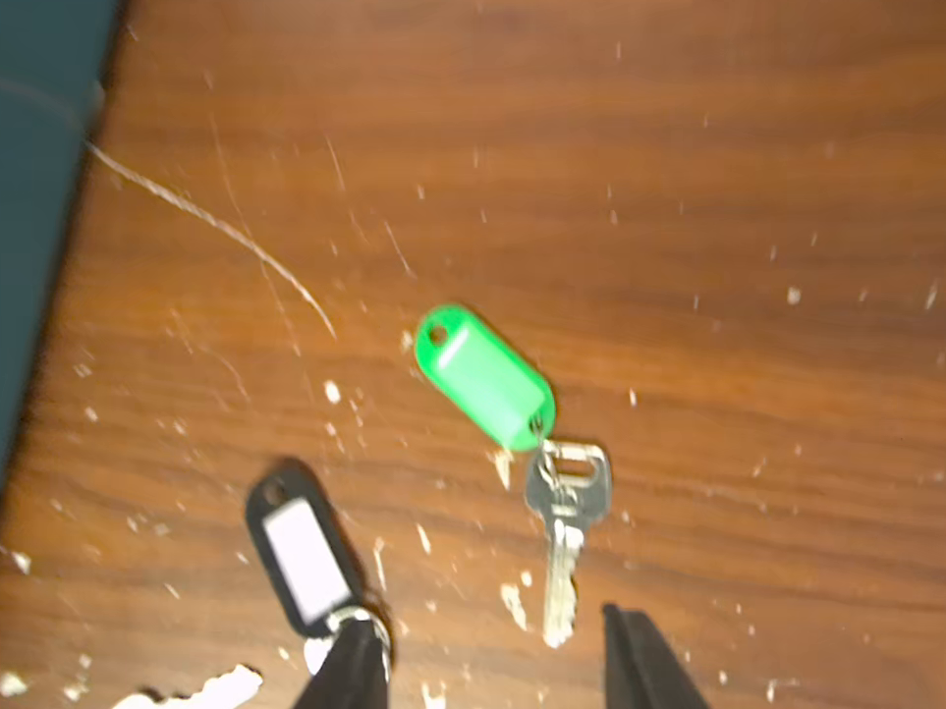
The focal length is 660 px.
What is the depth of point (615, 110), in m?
0.214
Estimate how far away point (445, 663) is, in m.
0.195
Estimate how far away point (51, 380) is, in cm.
23.0
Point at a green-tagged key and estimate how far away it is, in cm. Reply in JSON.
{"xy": [483, 377], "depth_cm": 20.1}
